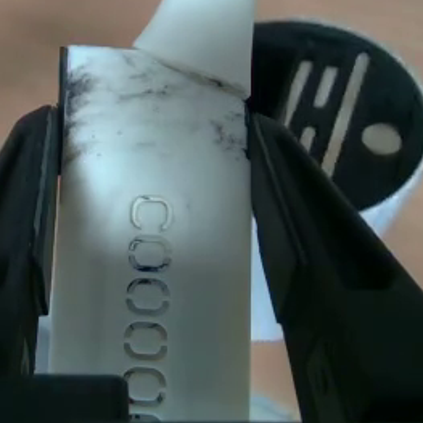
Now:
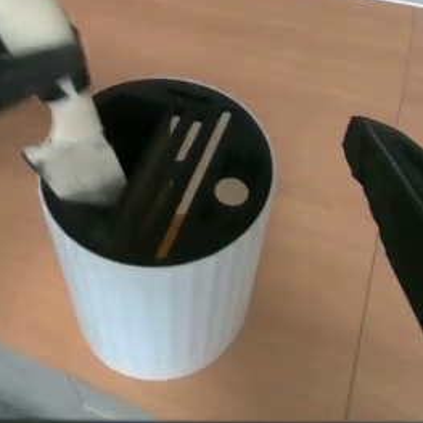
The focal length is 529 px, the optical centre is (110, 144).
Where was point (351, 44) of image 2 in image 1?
out of view
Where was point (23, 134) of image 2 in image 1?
hidden
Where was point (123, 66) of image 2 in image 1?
hidden
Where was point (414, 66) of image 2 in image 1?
out of view
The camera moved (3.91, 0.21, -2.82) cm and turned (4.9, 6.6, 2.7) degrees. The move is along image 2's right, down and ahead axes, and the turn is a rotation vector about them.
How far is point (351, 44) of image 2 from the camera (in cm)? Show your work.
In image 1: out of view, so can't triangulate
Depth by eye ≈ 67.5 cm
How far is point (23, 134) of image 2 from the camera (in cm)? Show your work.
In image 1: hidden, so can't triangulate
Depth by eye ≈ 65.4 cm
